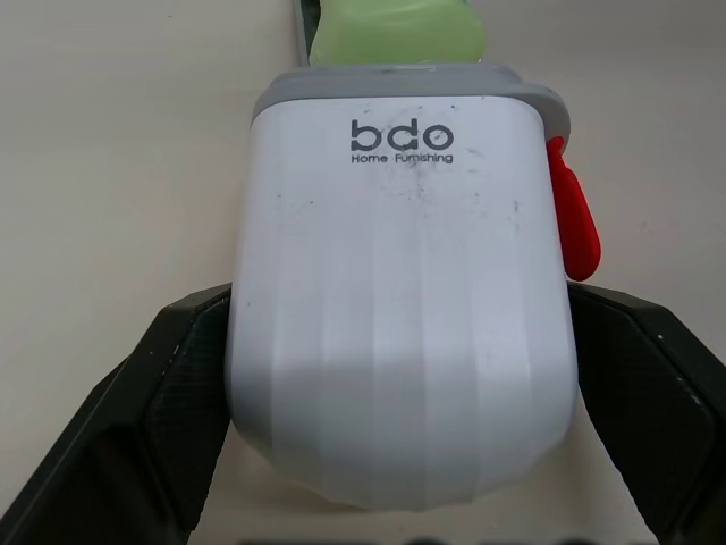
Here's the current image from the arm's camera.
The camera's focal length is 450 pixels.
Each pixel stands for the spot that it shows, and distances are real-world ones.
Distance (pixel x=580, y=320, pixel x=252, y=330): 6.2 cm.
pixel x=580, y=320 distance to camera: 8.6 cm.
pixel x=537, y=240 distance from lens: 7.5 cm.
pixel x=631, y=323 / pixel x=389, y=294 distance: 4.0 cm.
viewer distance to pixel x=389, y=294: 7.1 cm.
